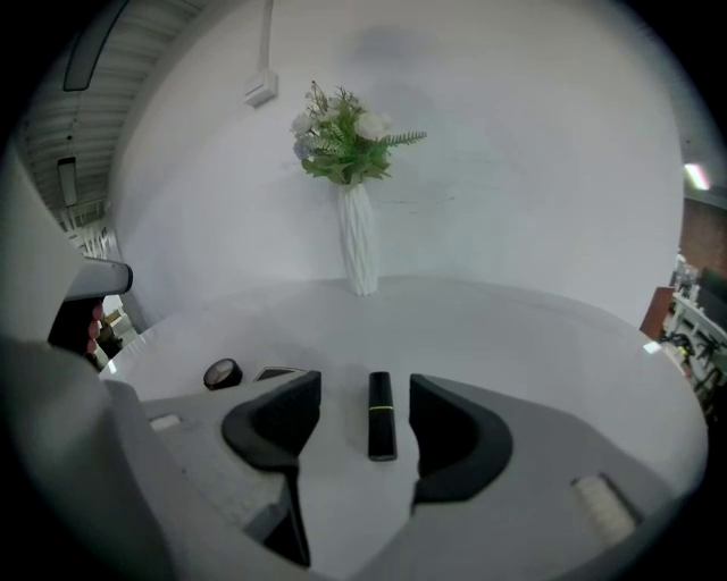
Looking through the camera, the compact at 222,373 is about 0.158 metres away.
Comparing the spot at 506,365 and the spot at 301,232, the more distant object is the spot at 301,232.
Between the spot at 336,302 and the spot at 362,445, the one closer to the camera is the spot at 362,445.
